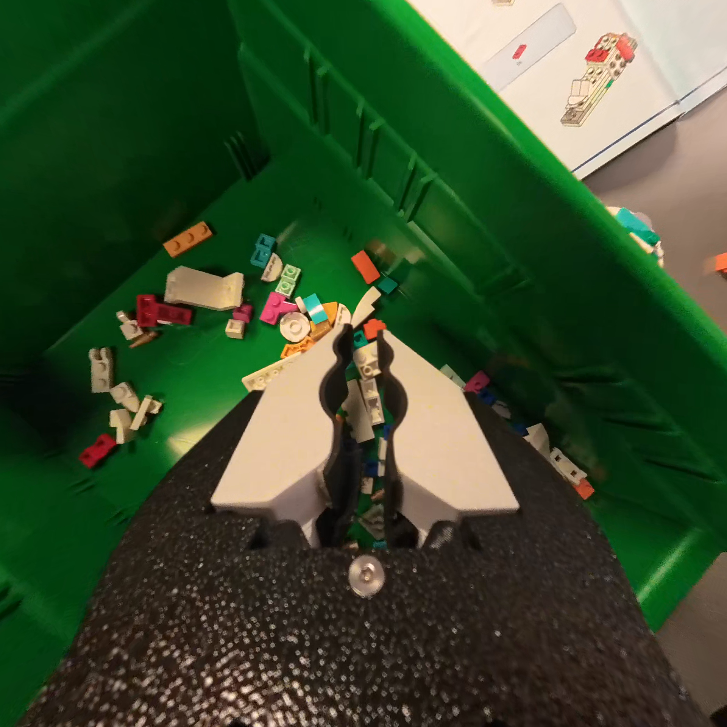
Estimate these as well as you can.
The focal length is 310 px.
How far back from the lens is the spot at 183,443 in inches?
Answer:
About 6.2 inches.
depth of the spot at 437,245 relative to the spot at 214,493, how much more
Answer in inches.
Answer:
About 2.1 inches.
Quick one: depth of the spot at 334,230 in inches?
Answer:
About 6.6 inches.
